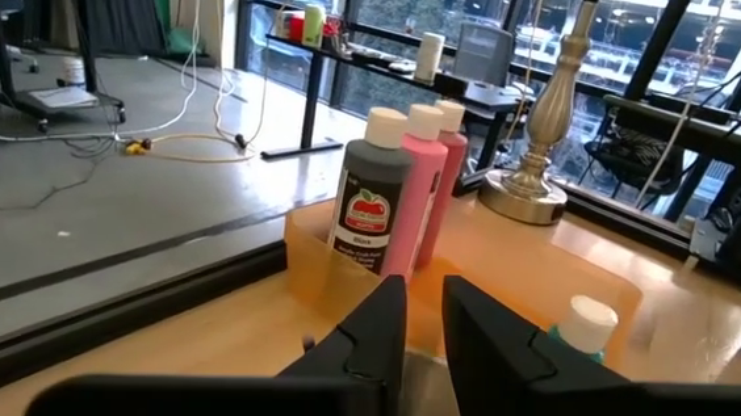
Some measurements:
Tell me whether the small white-capped pot @ (585,326) is left or right of the end effector. Answer in JSON. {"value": "right"}
How much farther forward along the gripper's axis is the small white-capped pot @ (585,326) than the fingertips (m)? Answer in JSON. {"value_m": 0.105}
how far is the small white-capped pot @ (585,326) off the gripper line vertically in the hand cam
In m, please. Answer in JSON. Positive means up. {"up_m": -0.081}
